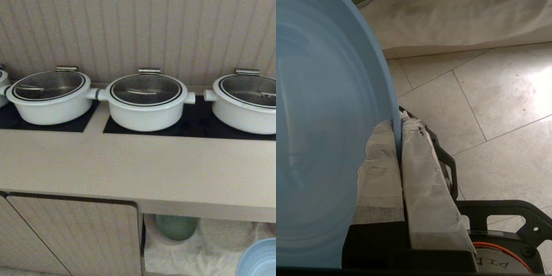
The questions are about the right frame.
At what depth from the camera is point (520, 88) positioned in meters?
1.025

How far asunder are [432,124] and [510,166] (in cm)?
35.6

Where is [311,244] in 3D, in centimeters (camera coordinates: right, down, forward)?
(-7.3, 7.7, 16.6)

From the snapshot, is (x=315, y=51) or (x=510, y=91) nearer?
(x=315, y=51)

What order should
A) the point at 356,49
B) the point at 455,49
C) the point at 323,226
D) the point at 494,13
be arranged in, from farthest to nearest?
1. the point at 455,49
2. the point at 494,13
3. the point at 323,226
4. the point at 356,49

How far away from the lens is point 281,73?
0.505 feet

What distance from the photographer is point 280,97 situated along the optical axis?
6.30 inches

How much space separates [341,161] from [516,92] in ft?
3.256

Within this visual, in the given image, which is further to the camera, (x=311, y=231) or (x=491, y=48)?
(x=491, y=48)

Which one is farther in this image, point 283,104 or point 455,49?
point 455,49

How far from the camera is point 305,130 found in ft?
0.542

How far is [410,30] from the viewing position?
0.631m

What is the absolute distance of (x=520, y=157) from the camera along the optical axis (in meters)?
1.052

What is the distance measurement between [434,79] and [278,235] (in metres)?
0.977

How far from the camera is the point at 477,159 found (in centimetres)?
108.0

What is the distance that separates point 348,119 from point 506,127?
3.224ft

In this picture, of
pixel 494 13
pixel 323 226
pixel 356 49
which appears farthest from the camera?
pixel 494 13

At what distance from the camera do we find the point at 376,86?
140 millimetres

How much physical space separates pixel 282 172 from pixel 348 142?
0.061 metres

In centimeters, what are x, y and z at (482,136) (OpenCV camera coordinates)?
(27.8, -0.7, 106.7)

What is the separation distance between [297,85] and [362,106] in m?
0.050

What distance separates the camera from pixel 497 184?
1.077 meters

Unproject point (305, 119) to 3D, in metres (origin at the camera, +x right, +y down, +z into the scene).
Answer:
(-0.076, -0.013, 0.163)
